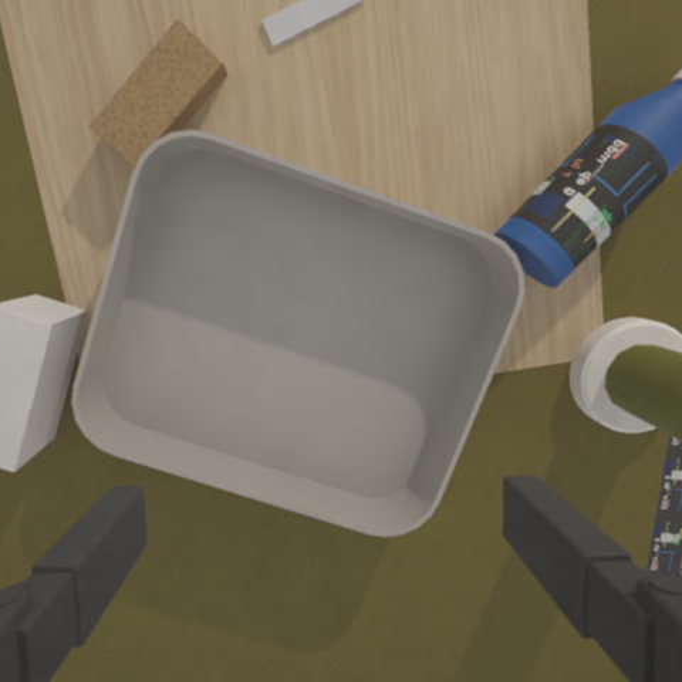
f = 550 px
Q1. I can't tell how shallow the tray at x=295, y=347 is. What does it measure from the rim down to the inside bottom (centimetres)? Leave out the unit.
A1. 5.3

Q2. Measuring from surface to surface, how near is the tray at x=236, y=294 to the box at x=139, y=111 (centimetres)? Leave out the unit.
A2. 0.6

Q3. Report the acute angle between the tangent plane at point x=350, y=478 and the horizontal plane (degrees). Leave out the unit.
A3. 0

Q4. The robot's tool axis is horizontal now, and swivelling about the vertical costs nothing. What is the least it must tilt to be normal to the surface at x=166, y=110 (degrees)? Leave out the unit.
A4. 90

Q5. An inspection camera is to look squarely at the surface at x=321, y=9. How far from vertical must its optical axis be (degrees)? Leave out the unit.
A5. 1

